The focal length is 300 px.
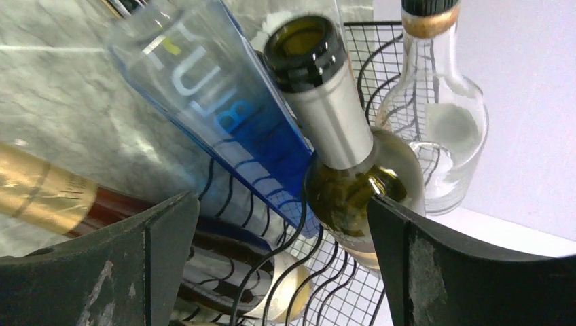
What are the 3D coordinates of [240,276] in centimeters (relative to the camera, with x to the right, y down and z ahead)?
(-4.3, 9.2, 23.5)

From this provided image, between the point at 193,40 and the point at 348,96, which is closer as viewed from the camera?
the point at 348,96

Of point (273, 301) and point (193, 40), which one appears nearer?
point (193, 40)

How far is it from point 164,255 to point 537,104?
0.512 meters

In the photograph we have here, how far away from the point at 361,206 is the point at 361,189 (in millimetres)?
12

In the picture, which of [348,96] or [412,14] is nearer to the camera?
[348,96]

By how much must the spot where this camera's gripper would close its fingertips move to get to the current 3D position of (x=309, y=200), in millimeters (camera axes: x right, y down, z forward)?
(16, 5, 32)

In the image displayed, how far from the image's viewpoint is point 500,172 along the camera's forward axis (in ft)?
1.661

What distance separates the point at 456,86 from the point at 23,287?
0.239 m

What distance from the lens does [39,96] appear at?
162mm

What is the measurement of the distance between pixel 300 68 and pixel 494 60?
1.431 ft

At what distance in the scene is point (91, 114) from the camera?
7.25 inches

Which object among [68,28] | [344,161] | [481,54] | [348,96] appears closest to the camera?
[348,96]

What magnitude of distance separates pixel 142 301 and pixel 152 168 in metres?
0.151

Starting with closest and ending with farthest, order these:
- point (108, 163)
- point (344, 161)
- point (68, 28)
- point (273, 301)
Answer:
point (344, 161)
point (68, 28)
point (108, 163)
point (273, 301)

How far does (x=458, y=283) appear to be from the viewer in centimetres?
6.7

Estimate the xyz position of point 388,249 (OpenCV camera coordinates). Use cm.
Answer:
(3.8, 3.5, 11.6)

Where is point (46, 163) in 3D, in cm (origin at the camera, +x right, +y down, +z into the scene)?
(-11.9, 0.1, 14.0)

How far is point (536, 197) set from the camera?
496 millimetres

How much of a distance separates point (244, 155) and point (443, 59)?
14.0 cm

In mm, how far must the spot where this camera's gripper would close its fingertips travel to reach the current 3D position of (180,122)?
68

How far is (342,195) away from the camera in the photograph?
0.532 ft

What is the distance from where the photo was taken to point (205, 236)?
0.212 m

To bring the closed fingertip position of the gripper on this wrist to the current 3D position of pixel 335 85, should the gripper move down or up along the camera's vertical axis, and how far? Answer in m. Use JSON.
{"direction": "up", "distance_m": 0.046}

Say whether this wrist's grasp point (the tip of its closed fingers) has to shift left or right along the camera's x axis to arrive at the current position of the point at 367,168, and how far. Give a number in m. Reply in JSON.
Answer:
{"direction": "right", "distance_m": 0.044}

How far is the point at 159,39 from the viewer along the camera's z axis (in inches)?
5.39

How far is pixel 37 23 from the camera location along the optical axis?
0.505 feet
